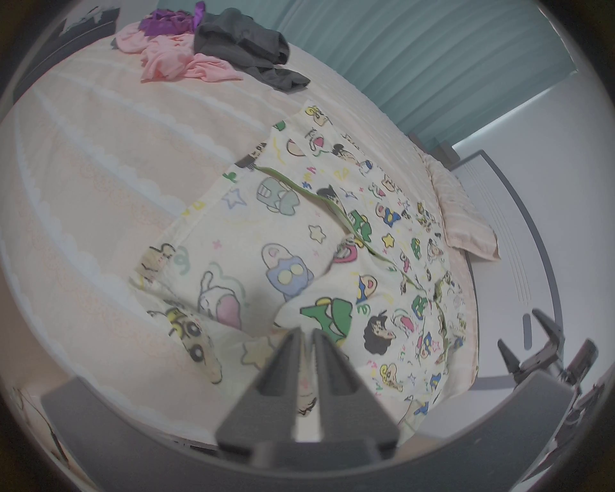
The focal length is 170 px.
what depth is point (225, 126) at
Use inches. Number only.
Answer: 6.3
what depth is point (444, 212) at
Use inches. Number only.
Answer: 23.0
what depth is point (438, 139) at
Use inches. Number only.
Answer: 44.9
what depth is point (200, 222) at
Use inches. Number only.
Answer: 4.4
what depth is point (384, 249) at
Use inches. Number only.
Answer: 9.0
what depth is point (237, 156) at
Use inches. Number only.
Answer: 6.1
